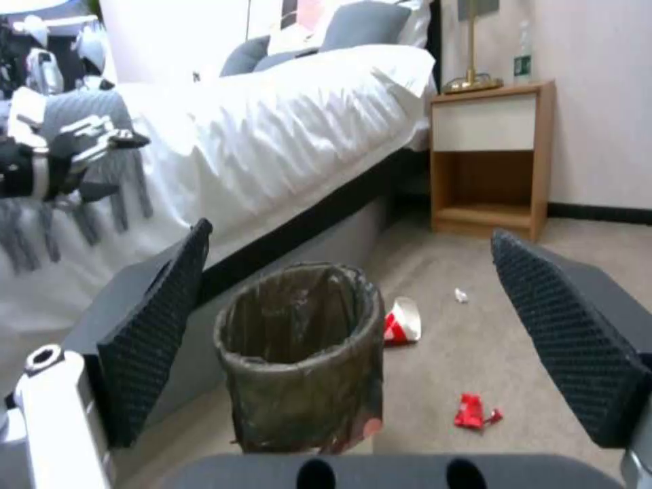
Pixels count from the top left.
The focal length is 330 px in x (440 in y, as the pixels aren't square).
How far does the spot at pixel <415, 39> lie from the point of view of this shot?
A: 197.7 centimeters B: 136.9 centimeters
B: 136.9 centimeters
What's the depth to the spot at pixel <309, 276>?
A: 91.1 centimeters B: 60.2 centimeters
B: 60.2 centimeters
How far back from the lens is the spot at pixel <628, 244>?
A: 425.8 centimeters B: 837.4 centimeters C: 110.1 centimeters D: 216.5 centimeters
C: 110.1 centimeters
i need the depth for the spot at pixel <574, 141>
A: 53.0 centimeters B: 125.5 centimeters C: 81.6 centimeters D: 34.5 centimeters
B: 125.5 centimeters
Which has the larger distance to the camera, the spot at pixel <365, 403> or the spot at pixel <607, 115>?
A: the spot at pixel <365, 403> B: the spot at pixel <607, 115>
B: the spot at pixel <607, 115>
please estimate depth for the spot at pixel <467, 401>
A: 117.3 centimeters B: 65.4 centimeters
B: 65.4 centimeters
